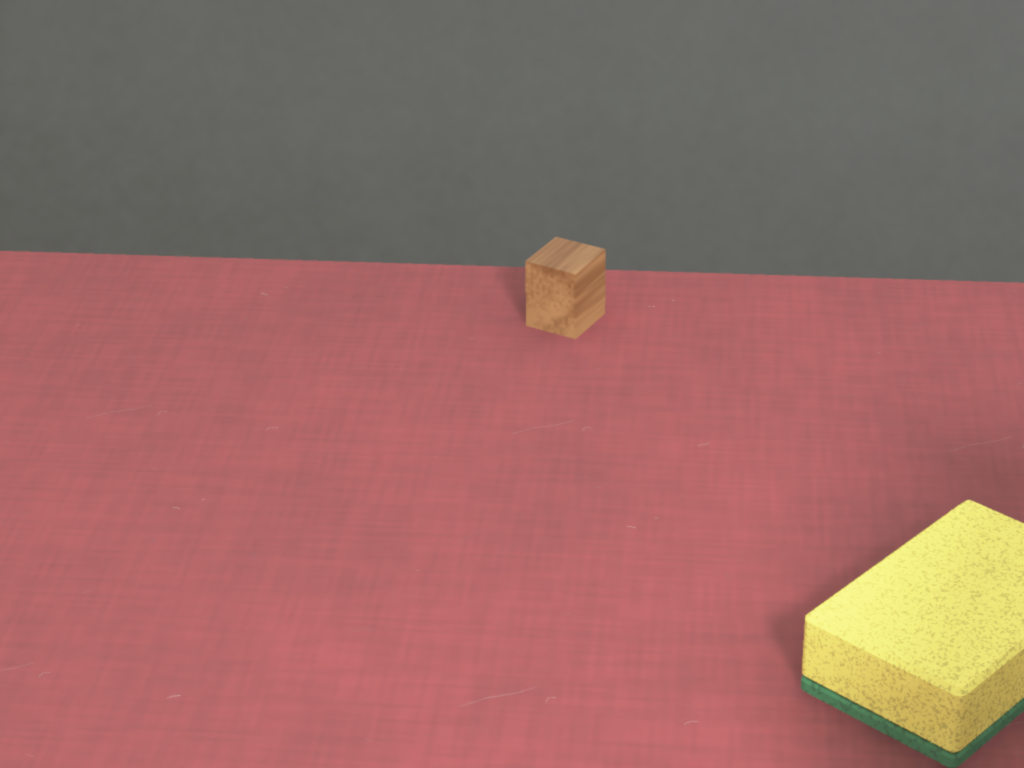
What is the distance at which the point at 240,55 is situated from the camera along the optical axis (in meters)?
1.336

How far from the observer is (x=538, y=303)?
3.420ft

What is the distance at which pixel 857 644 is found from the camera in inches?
30.78

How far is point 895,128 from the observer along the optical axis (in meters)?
1.319

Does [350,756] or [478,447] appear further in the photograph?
[478,447]

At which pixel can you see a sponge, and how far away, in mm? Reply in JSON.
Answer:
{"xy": [929, 637], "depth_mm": 782}

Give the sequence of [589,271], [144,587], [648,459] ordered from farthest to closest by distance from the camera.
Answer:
[589,271] > [648,459] > [144,587]

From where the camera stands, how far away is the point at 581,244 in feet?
3.442

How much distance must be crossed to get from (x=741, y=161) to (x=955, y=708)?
0.629 metres

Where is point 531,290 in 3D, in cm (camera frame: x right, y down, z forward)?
(0.9, -4.4, 104.1)

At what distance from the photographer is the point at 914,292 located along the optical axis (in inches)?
42.33

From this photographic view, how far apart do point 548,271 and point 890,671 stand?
0.319 m

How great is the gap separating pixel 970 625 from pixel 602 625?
14.1 centimetres

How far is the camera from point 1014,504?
3.003 ft

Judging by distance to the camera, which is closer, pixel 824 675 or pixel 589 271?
pixel 824 675

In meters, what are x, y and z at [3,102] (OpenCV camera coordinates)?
(-0.311, -0.172, 1.367)

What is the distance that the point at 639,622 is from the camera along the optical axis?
0.849 metres

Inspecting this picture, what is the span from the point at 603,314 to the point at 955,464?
0.649 ft
